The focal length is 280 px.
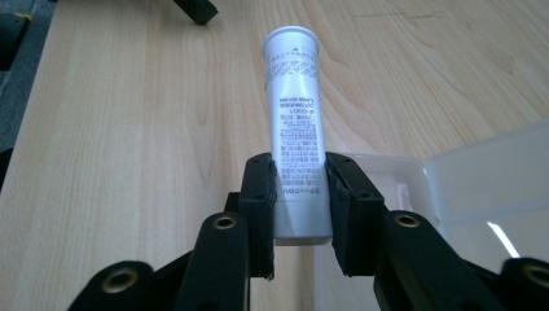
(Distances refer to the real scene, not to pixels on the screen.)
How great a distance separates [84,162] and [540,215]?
266 millimetres

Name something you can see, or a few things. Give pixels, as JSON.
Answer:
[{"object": "clear plastic box", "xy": [479, 175]}, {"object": "white tube", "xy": [295, 115]}]

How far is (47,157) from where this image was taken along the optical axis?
187 mm

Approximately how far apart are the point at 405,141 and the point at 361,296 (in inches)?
4.71

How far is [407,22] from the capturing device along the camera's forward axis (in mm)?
297

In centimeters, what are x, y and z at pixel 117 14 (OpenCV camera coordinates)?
(-14.9, -13.5, 26.5)

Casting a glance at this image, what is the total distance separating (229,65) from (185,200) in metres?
0.13

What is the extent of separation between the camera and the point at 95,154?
0.627 feet

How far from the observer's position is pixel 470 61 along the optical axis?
0.895ft

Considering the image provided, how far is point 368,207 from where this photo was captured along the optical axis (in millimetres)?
72

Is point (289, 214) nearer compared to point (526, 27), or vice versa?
point (289, 214)

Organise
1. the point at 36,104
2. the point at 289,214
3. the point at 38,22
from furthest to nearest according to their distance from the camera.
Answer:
the point at 38,22, the point at 36,104, the point at 289,214

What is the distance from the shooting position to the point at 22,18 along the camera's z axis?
1199 millimetres

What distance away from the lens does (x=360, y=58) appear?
0.856ft

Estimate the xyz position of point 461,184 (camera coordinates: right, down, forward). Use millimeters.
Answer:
(117, 18, 173)

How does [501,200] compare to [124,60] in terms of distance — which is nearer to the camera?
[501,200]

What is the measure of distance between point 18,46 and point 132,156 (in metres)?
1.39

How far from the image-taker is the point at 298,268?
0.17 metres
